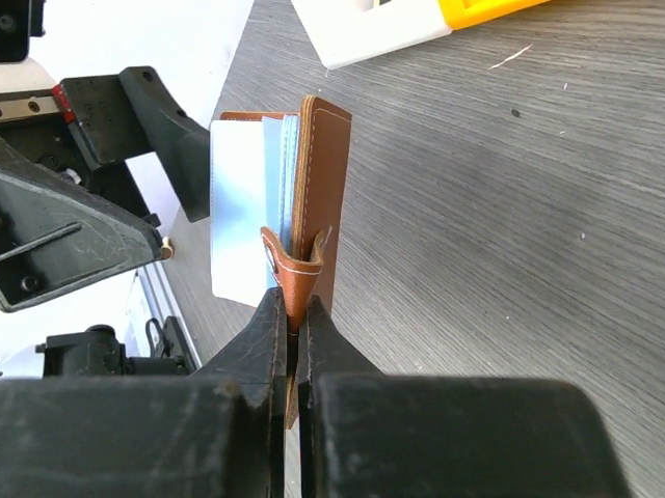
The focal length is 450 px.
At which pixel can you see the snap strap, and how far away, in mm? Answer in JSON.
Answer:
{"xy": [290, 265], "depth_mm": 115}

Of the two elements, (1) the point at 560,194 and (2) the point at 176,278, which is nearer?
(1) the point at 560,194

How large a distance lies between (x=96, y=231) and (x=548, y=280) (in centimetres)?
20.3

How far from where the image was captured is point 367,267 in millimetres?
320

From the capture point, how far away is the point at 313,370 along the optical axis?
0.269ft

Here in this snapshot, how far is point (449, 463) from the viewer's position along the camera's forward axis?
31 millimetres

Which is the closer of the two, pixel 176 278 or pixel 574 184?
pixel 574 184

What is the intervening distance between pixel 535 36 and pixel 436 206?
4.17 inches

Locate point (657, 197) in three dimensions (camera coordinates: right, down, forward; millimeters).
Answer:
(135, -21, 194)

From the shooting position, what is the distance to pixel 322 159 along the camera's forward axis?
12.9cm

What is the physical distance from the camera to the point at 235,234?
168 millimetres

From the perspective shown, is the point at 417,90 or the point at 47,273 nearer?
the point at 47,273

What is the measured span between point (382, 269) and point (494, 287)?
8.4 centimetres

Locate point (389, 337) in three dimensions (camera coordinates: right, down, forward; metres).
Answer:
(0.036, 0.057, 0.293)

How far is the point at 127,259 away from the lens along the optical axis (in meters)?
0.168

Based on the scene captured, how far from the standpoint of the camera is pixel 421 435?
0.032 m

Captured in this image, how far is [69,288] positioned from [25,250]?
25mm

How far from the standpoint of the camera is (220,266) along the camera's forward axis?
0.570 ft
